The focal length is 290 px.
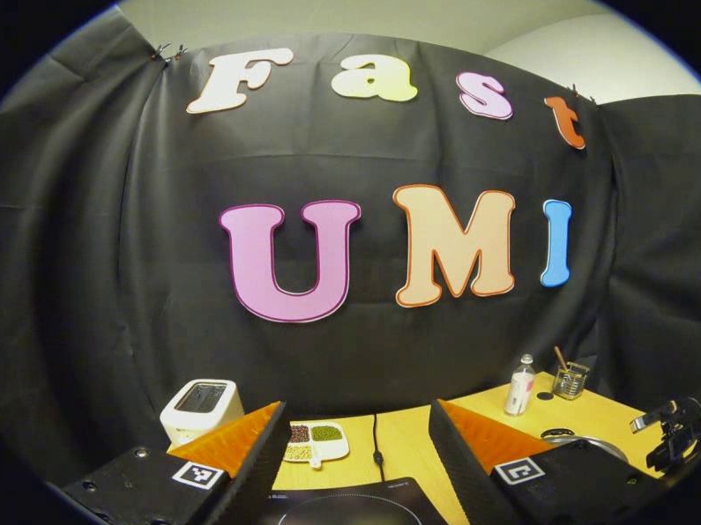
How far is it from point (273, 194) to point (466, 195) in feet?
1.43

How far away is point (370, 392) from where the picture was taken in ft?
2.03

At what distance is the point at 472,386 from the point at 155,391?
855 mm

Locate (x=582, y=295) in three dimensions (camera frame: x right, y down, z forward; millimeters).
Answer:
(772, 111, 697)

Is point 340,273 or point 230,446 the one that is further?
point 340,273

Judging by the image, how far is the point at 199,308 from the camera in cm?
54.6

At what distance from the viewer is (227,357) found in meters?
0.56

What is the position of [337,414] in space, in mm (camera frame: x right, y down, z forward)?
(-36, 434, 614)

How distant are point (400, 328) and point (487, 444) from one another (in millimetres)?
536

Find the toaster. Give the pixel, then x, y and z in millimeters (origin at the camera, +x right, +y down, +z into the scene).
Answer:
(196, 403), at (-291, 292, 403)

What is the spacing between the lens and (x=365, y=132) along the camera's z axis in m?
0.58

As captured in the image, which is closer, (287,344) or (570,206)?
(287,344)

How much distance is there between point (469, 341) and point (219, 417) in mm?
595

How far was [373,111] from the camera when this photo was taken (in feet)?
1.93

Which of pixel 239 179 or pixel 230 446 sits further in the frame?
pixel 239 179

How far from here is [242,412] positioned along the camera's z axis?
0.51 metres

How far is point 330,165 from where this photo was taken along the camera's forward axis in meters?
0.57

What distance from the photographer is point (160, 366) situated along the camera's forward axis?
1.731 ft
